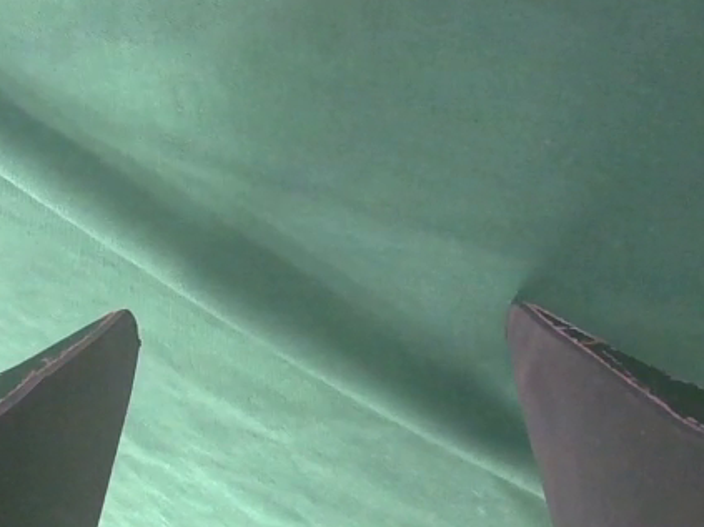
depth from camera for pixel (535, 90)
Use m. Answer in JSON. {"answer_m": 0.130}
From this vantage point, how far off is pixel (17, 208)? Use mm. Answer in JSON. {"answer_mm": 214}
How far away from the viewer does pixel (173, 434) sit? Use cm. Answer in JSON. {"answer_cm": 22.8}
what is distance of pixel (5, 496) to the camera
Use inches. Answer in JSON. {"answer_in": 3.4}
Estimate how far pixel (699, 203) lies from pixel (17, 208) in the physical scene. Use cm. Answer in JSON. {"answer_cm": 20.1}
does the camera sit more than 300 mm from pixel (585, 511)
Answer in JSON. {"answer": false}
